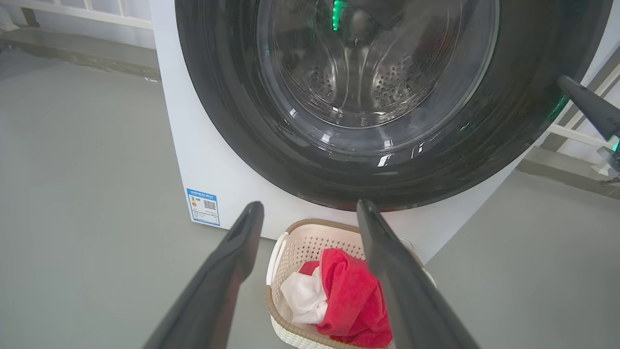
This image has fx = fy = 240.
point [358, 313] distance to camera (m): 0.411
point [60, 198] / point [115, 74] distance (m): 0.664
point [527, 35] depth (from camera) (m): 0.261
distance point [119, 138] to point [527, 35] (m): 0.948
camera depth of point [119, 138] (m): 0.699
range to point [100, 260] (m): 0.467
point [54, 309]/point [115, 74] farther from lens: point [115, 74]
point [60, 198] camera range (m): 0.528
